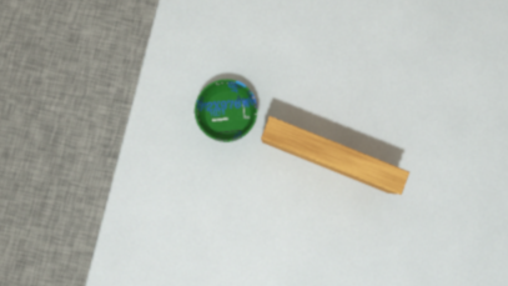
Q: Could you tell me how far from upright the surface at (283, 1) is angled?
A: roughly 90°
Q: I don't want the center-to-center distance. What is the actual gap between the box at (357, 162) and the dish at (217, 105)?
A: roughly 0.5 inches
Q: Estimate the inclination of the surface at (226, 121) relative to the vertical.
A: roughly 90°
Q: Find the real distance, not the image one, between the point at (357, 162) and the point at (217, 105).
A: roughly 6.5 inches
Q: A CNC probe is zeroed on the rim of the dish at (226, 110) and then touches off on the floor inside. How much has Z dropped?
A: roughly 0.8 inches
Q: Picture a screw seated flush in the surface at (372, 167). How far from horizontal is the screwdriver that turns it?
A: roughly 90°
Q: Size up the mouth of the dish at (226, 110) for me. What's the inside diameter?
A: roughly 2.4 inches
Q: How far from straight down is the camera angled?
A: roughly 5°
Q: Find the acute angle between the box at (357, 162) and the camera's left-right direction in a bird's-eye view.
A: roughly 22°
